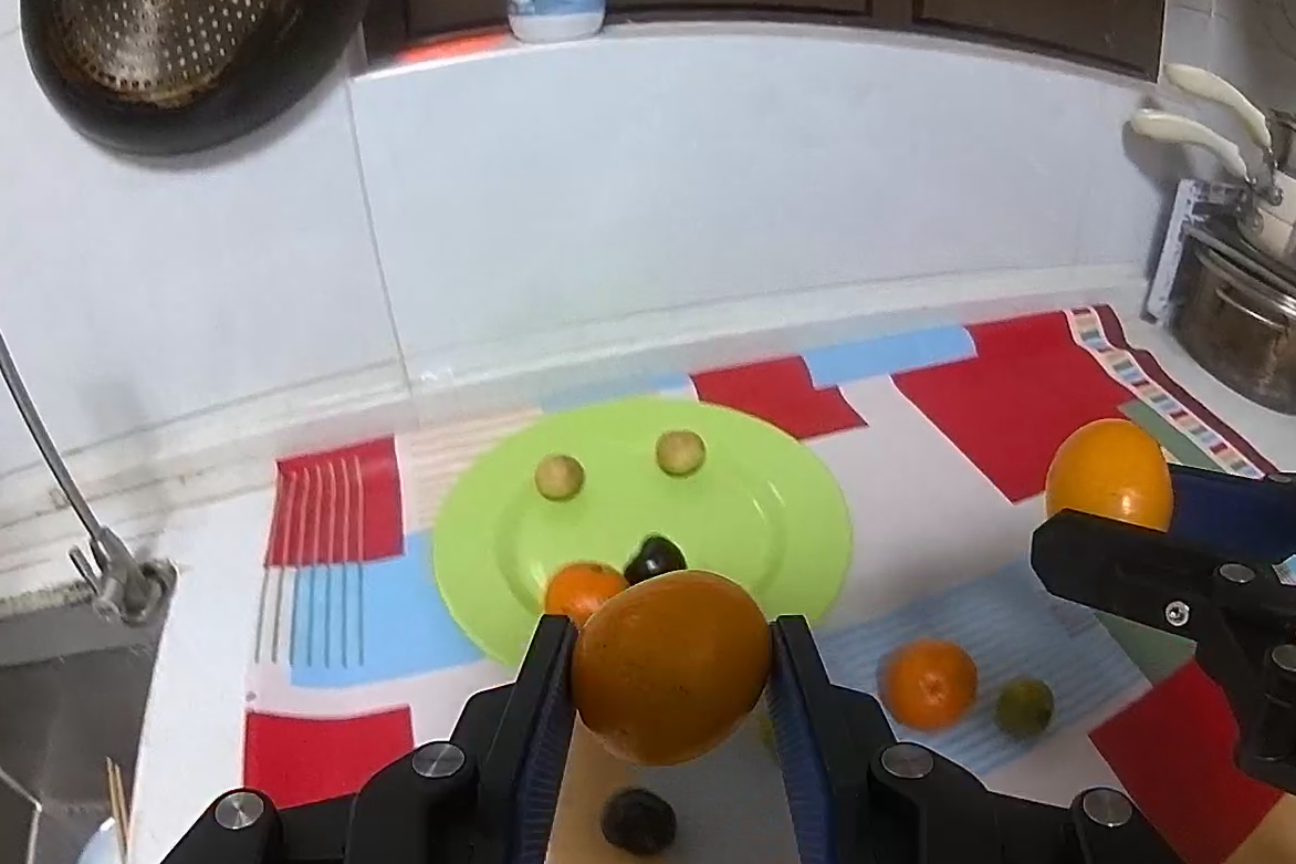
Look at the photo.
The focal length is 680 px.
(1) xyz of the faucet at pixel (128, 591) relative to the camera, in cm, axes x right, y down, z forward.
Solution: (-34.5, 8.3, 32.5)
